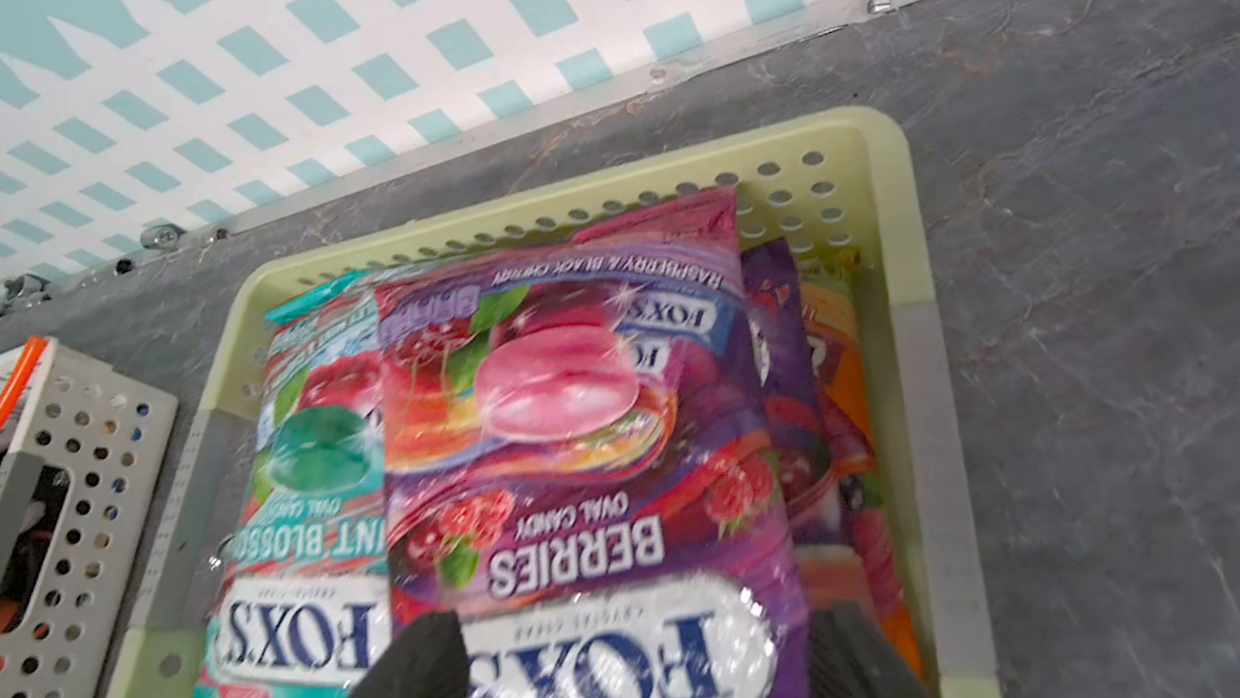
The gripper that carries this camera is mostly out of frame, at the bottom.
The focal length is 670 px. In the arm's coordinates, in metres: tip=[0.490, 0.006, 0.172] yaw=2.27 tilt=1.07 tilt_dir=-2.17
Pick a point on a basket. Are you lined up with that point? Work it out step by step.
Basket: at (819, 174)
Going straight down, the gripper lands at: (796, 687)
Offset right in the image ≈ 0.024 m
Offset up in the image ≈ 0.145 m
Image right, in the arm's axes = (cos(yaw), sin(yaw)) = (cos(2.27), sin(2.27)) = (-0.644, 0.765)
Image up, in the arm's axes = (-sin(yaw), cos(yaw)) = (-0.765, -0.644)
Move = offset right × image right + offset up × image up = 0.024 × (-0.644, 0.765) + 0.145 × (-0.765, -0.644) = (-0.126, -0.075) m
New position = tip + move = (0.490, 0.006) + (-0.126, -0.075) = (0.364, -0.069) m
Length of the move = √((-0.126)² + (-0.075)²) = 0.147 m
Lined up (within 0.02 m)? 0.147 ≥ 0.02, so no
